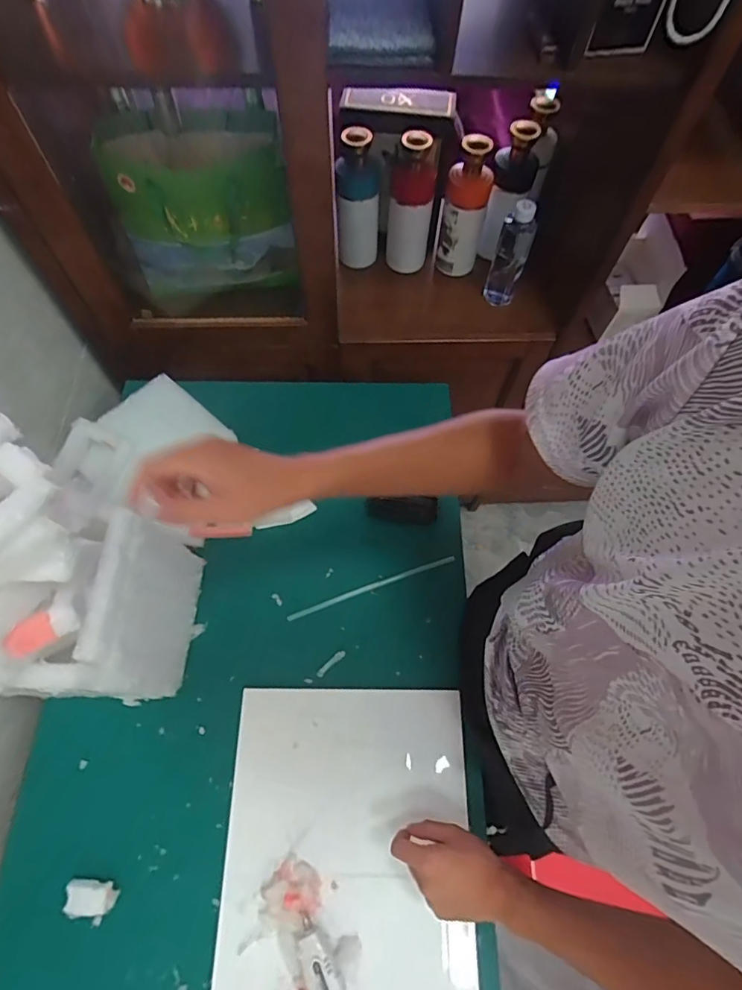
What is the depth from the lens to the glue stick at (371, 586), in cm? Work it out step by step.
Edges: (287, 618), (454, 556)
Actual span across the line of sight ~ 27.4 cm
Span in the image = sqrt((454 - 287)**2 + (618 - 556)**2) = 178 px
Focal length ~ 490 px
Distance from the camera = focal length * actual span / span in the image = 490 * 27.4 / 178 = 75.4 cm
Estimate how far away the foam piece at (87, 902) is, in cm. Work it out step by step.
Edges: (64, 895), (119, 895)
Actual span across the line of sight ~ 6.5 cm
Span in the image = 119 - 64 = 55 px
Distance from the camera = focal length * actual span / span in the image = 490 * 6.5 / 55 = 57.9 cm
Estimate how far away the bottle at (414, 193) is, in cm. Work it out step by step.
Edges: (417, 129), (404, 274)
Actual span across the line of sight ~ 26.2 cm
Span in the image = sqrt((417 - 404)**2 + (274 - 129)**2) = 146 px
Distance from the camera = focal length * actual span / span in the image = 490 * 26.2 / 146 = 87.9 cm
